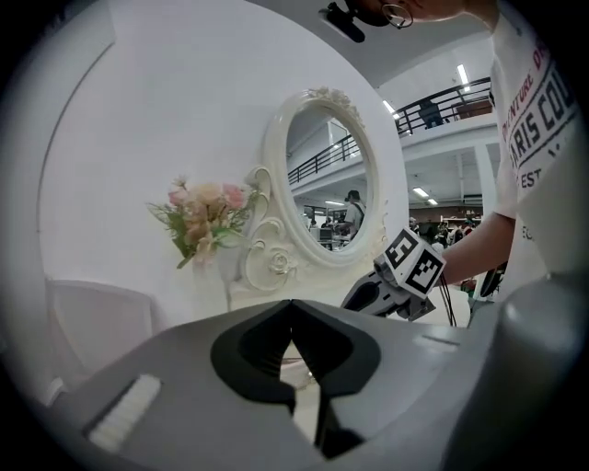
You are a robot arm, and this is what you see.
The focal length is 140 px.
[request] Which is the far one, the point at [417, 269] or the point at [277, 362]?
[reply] the point at [417, 269]
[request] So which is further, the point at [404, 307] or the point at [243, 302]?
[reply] the point at [243, 302]
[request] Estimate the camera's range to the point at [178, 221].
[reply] 18.6cm
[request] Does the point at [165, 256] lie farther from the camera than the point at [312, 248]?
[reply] no
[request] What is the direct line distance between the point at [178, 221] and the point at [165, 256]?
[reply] 14.2cm
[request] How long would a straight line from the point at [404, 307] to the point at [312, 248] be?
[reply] 26.2cm
